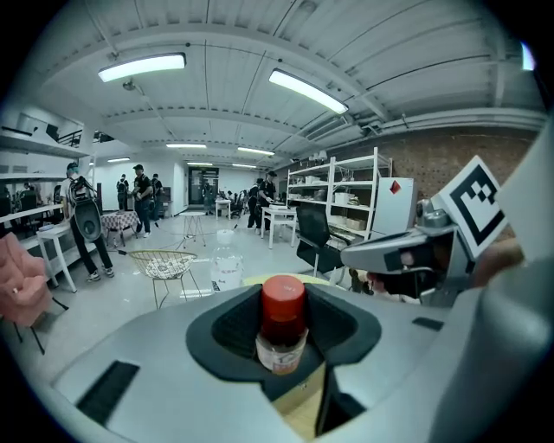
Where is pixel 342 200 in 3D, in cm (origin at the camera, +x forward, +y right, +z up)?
(240.9, 125.8, 39.7)

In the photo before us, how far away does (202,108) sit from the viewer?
6.783 ft

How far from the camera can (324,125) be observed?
2.401m

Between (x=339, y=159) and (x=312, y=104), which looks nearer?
(x=312, y=104)

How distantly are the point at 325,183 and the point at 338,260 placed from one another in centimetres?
194.4

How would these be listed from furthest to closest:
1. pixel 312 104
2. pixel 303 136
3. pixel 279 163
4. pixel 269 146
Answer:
1. pixel 279 163
2. pixel 269 146
3. pixel 303 136
4. pixel 312 104

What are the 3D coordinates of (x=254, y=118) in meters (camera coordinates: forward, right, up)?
(2.549, -0.566, 2.353)

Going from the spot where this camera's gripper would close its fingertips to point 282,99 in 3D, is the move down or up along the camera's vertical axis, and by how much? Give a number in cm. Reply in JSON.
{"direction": "up", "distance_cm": 232.1}

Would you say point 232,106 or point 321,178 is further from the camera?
point 321,178

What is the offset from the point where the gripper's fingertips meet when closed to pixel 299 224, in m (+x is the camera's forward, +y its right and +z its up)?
(1.432, 0.248, 0.004)

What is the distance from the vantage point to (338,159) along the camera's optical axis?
10.209 feet

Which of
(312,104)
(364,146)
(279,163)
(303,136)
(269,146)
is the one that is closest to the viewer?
(312,104)

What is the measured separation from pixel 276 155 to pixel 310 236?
4076 millimetres

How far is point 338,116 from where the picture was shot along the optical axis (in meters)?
1.791

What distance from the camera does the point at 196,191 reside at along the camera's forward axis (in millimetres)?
5200

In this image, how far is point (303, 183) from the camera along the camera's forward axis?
11.868 feet

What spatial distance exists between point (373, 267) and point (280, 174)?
18.631 feet

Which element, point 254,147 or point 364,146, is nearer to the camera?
point 364,146

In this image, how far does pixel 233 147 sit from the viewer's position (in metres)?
4.205

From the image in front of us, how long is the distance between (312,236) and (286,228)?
8.826ft

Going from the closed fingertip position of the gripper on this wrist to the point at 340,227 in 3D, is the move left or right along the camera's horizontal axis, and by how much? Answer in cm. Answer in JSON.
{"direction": "right", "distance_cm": 118.5}

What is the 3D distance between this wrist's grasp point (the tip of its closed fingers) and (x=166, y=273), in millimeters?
1178

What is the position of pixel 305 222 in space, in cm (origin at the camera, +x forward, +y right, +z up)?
(156.8, 33.5, -2.9)

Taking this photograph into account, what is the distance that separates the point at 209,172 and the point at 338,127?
5200mm

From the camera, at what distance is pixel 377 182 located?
1822mm

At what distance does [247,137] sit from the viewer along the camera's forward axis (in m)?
3.608

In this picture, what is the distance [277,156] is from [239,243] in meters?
3.616
